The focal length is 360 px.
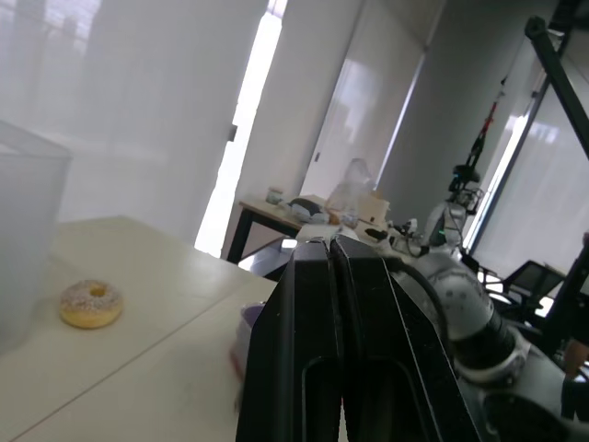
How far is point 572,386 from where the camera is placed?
12.67 inches

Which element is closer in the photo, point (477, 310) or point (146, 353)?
point (477, 310)

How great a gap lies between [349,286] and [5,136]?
1.662 feet

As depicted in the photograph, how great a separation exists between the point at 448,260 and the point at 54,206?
39.7cm

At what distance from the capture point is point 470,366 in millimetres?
314

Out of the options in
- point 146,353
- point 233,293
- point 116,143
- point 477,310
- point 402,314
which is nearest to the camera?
point 402,314

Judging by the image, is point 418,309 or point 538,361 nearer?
point 418,309

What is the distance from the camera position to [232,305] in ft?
2.107

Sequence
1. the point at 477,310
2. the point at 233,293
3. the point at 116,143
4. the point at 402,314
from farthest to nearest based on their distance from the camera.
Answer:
the point at 116,143, the point at 233,293, the point at 477,310, the point at 402,314

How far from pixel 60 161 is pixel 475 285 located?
1.353 ft

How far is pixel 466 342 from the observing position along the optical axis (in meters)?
0.307

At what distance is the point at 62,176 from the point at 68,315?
0.180 metres

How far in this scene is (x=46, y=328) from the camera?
432mm

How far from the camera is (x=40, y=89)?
729mm

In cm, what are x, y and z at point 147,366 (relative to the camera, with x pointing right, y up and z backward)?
(-17.7, -17.4, -42.9)

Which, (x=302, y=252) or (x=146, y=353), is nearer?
(x=302, y=252)

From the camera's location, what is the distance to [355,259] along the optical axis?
7.6cm

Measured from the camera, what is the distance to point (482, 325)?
11.95 inches

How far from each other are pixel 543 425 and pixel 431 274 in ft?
0.517

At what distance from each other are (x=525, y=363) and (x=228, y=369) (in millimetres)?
339

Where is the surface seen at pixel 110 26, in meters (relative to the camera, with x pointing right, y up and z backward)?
(-0.424, 0.447, -0.822)

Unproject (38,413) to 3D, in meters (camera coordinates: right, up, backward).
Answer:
(-0.236, -0.176, -0.328)

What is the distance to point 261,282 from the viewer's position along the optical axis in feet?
2.595
